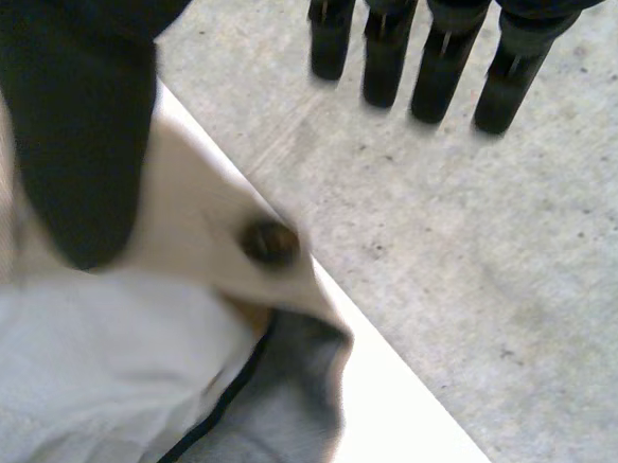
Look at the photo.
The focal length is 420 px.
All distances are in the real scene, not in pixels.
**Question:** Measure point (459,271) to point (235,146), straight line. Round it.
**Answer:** 0.36 m

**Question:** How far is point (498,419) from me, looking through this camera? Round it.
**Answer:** 0.51 m

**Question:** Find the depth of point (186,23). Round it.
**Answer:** 0.64 m

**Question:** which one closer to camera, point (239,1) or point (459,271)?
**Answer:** point (459,271)

